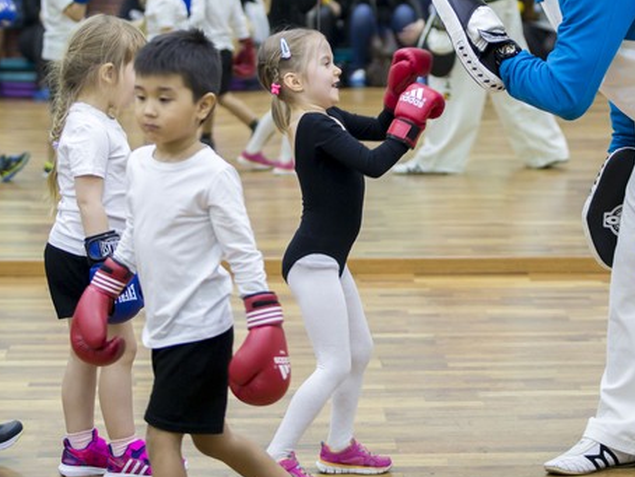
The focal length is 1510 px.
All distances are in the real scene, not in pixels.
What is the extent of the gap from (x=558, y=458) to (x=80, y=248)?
124 cm

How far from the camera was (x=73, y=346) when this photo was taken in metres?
3.07

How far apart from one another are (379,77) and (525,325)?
4560mm

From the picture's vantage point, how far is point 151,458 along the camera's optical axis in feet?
9.77

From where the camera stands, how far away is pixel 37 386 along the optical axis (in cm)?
432

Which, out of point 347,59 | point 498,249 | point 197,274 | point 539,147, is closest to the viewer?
point 197,274

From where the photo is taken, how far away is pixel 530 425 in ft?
13.0

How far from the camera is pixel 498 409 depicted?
4088mm

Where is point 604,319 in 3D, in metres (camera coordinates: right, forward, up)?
(0.96, 5.00, -0.27)

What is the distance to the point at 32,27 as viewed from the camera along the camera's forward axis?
394 inches

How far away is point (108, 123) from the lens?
11.5 ft

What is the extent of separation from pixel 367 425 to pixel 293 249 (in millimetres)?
734

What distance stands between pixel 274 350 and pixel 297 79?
789 mm

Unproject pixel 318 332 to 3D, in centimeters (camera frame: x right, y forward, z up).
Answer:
(0, 341, -21)

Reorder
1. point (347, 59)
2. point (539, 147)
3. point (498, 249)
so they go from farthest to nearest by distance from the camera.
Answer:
point (347, 59) → point (539, 147) → point (498, 249)

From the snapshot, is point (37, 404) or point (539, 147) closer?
point (37, 404)

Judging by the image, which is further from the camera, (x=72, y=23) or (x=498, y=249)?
(x=72, y=23)

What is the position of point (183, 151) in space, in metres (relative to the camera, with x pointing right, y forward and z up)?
(-0.26, 2.95, 0.17)

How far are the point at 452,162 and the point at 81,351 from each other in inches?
183

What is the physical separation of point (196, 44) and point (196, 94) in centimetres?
11

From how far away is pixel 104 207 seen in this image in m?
3.45

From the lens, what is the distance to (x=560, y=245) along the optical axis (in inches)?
231

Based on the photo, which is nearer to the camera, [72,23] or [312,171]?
[312,171]
